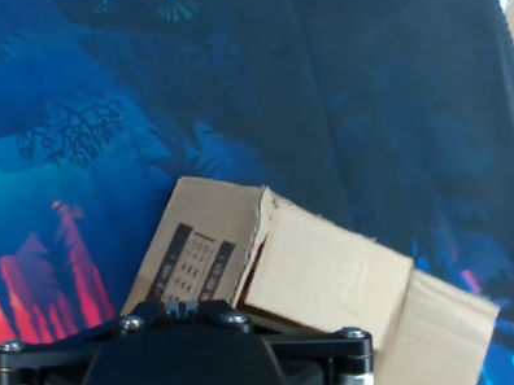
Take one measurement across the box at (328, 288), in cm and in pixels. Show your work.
Physical span: about 22.1 cm
Endpoints: (155, 238), (491, 335)
Span in the image = sqrt((491 - 155)^2 + (335 - 238)^2) = 350 px
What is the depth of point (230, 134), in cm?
46.2
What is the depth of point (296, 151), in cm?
48.5
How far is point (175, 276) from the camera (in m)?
0.380
